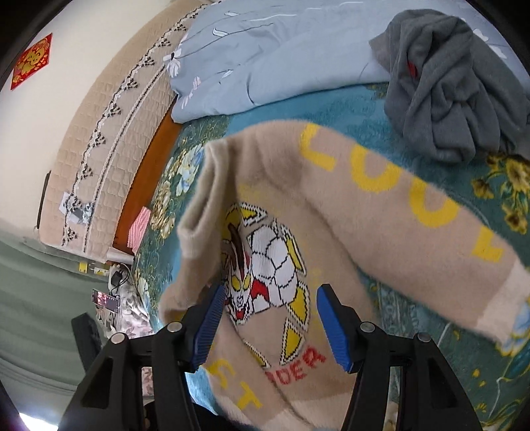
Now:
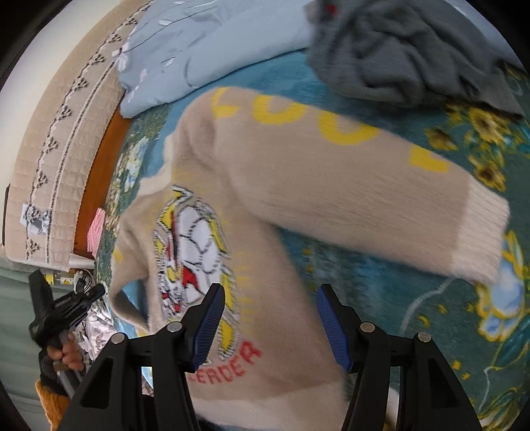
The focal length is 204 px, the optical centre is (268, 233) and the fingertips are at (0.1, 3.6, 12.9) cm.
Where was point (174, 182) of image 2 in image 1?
[246, 200]
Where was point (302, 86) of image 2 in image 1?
[370, 124]
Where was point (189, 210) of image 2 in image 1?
[265, 229]
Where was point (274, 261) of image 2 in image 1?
[348, 282]
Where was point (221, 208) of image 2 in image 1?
[298, 230]
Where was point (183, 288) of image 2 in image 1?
[250, 298]
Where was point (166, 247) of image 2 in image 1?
[230, 257]
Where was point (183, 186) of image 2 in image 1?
[256, 205]
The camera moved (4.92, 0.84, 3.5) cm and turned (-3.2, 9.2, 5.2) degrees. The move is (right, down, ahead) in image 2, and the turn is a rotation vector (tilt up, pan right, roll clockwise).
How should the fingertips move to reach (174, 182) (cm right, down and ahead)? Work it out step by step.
Same point in image 1: (246, 200)
Lens distortion: too large to triangulate
Depth by eye ≈ 25.9 cm
Right of the camera ≈ -13.2 cm
Down from the camera ≈ -7.2 cm
From the fingertips = (right, down, depth) − fingertips = (-13.2, -7.2, 25.9) − (0.1, 3.6, 12.9) = (-13.3, -10.8, 13.0) cm
Would the fingertips close on that exact spot? no
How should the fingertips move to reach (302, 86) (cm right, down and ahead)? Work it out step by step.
Same point in image 1: (370, 124)
Lens distortion: too large to triangulate
Depth by eye ≈ 21.2 cm
Right of the camera ≈ 4.5 cm
Down from the camera ≈ -19.0 cm
From the fingertips = (right, down, depth) − fingertips = (4.5, -19.0, 21.2) − (0.1, 3.6, 12.9) = (4.4, -22.6, 8.3) cm
Would the fingertips close on that exact spot? no
